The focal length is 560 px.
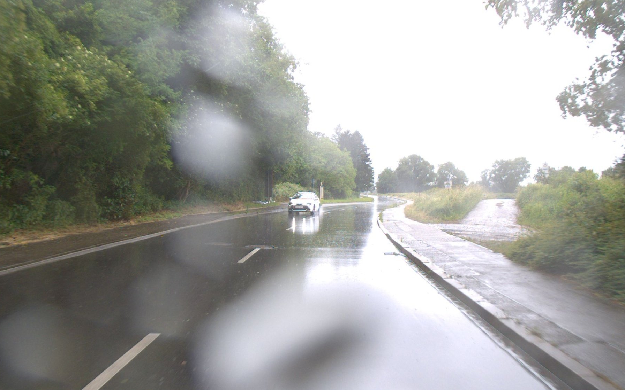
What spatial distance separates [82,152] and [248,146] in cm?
2165

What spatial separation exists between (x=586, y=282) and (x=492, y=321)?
8.45ft

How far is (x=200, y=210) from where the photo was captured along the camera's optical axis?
3142 centimetres

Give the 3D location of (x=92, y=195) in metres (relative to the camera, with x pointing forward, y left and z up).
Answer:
(20.68, 7.99, -0.03)

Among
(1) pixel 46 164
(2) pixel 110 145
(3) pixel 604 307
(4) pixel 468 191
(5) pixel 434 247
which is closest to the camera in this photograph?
(3) pixel 604 307

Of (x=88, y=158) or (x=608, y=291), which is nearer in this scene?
(x=608, y=291)

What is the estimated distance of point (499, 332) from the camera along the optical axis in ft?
20.6

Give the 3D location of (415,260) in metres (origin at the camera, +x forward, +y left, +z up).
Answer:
(12.42, -2.27, -1.39)

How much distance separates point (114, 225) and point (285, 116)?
16.7 meters

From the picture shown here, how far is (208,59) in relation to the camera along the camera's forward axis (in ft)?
88.5

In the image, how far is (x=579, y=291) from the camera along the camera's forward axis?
28.1 ft

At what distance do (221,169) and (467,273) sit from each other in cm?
2670

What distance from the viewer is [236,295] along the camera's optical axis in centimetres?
810

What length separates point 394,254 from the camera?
1399 cm

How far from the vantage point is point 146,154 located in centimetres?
2321

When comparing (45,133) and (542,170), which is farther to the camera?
(542,170)

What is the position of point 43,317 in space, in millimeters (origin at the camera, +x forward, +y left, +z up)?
(18905, 8893, -3858)

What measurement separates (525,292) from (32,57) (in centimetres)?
1236

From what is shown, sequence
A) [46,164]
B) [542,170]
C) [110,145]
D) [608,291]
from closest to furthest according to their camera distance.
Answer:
[608,291]
[46,164]
[110,145]
[542,170]

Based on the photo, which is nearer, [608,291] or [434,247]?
[608,291]

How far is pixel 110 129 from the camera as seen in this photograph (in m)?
19.5

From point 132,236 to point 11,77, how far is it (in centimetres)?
662

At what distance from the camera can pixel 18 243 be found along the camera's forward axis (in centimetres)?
1401
